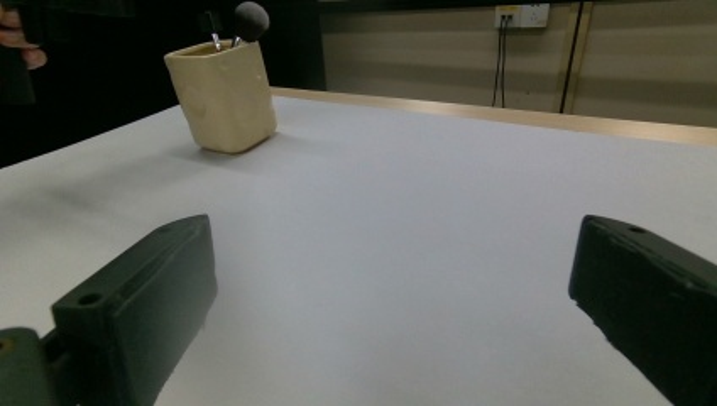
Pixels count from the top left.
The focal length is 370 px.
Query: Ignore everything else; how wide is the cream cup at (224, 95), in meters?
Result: 0.098 metres
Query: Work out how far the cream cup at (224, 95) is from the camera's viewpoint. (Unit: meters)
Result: 0.378 metres
